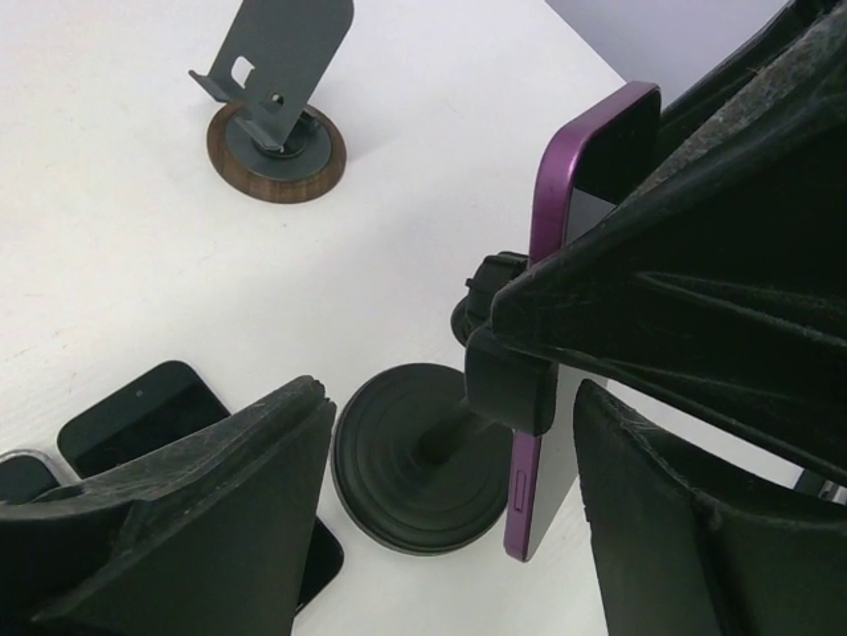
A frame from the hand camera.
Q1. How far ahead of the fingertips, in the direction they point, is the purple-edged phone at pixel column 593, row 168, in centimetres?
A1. 2.1 centimetres

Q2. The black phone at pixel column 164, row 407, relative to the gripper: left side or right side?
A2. Left

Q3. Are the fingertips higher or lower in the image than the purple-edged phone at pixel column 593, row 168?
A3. Lower

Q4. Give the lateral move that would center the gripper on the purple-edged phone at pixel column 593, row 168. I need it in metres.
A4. 0.031 metres right

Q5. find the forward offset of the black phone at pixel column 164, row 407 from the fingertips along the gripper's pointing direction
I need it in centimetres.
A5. 7.3 centimetres

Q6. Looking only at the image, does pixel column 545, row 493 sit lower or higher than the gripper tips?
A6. Lower

